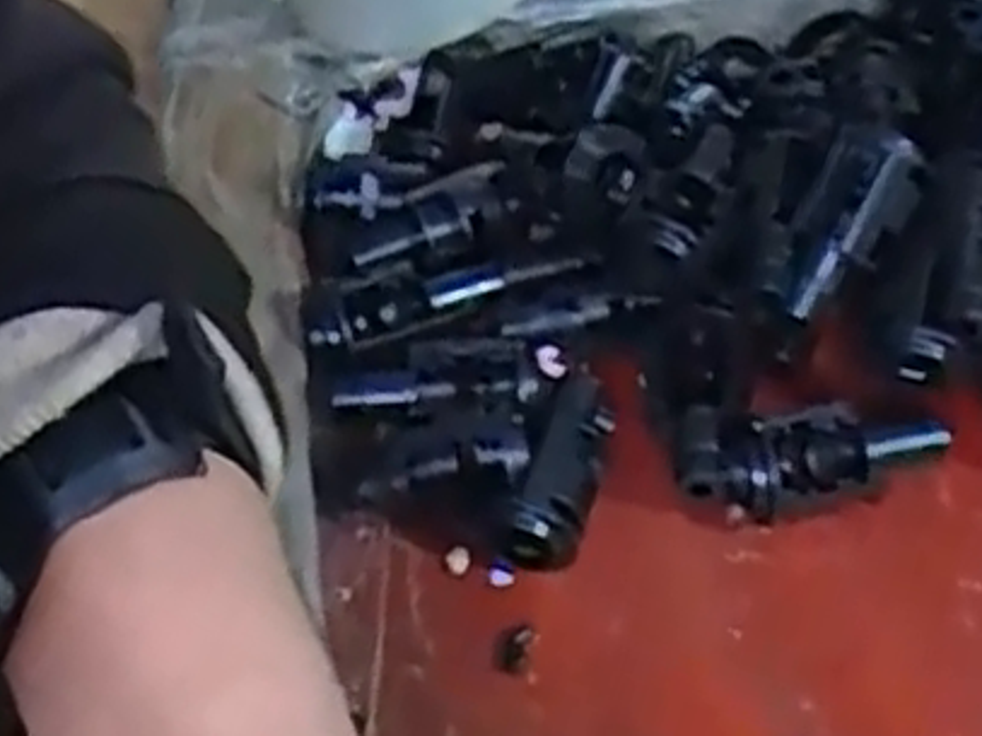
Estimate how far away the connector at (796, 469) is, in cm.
38.2
